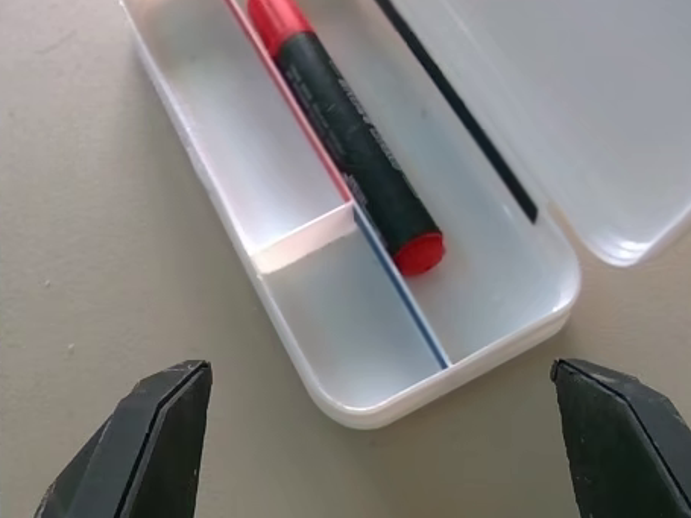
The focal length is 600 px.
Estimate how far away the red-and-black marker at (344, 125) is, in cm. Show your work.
Actual size ≈ 1.6 cm
Opposite edges: (321, 140), (365, 113)
Apparent size = √((365 - 321)² + (140 - 113)²) = 52 px
Distance = focal length · actual size / apparent size = 600 · 1.6 / 52 = 18.5 cm
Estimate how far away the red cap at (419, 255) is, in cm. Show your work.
Actual size ≈ 1.5 cm
Opposite edges: (396, 267), (442, 244)
Apparent size = √((442 - 396)² + (267 - 244)²) = 51 px
Distance = focal length · actual size / apparent size = 600 · 1.5 / 51 = 17.6 cm
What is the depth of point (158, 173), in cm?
21.1
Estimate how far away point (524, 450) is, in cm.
17.2
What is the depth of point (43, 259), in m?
0.21
